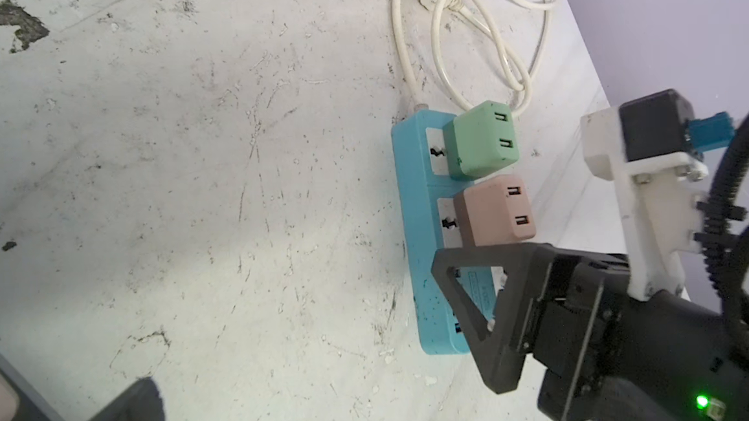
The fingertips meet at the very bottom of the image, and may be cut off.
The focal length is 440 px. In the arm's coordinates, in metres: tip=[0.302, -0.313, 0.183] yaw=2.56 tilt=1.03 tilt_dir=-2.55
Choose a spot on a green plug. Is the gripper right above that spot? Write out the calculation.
Green plug: at (481, 143)
Going straight down, the gripper lands at: (202, 396)
Error right in the image ≈ 0.138 m
Error up in the image ≈ 0.139 m
Image right, in the arm's axes = (cos(yaw), sin(yaw)) = (cos(2.56), sin(2.56)) = (-0.836, 0.549)
Image up, in the arm's axes = (-sin(yaw), cos(yaw)) = (-0.549, -0.836)
Move = error right * image right + error up * image up = 0.138 * (-0.836, 0.549) + 0.139 * (-0.549, -0.836) = (-0.192, -0.040) m
New position = tip + move = (0.302, -0.313) + (-0.192, -0.040) = (0.110, -0.353) m
Distance to move = sqrt((-0.192)^2 + (-0.040)^2) = 0.196 m
Lined up (within 0.02 m)? 0.196 >= 0.02, so no
